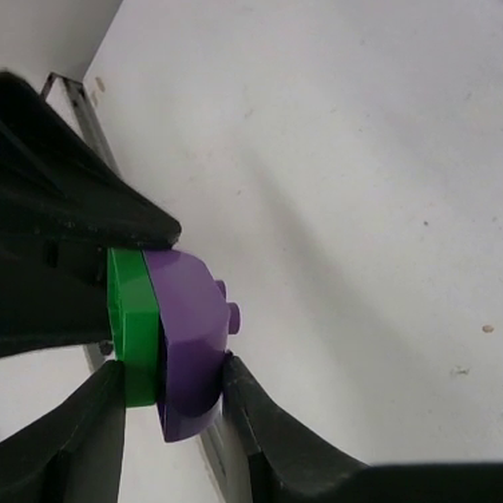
The estimated depth of the green lego seen at (133, 307) from the camera is 14 centimeters.
Centering the tool tip on the green lego seen at (133, 307) calls for a sideways translation of 1 centimeter to the left.
The Euclidean distance from the gripper fingertips to the purple lego seen at (198, 317) is 2 centimeters.
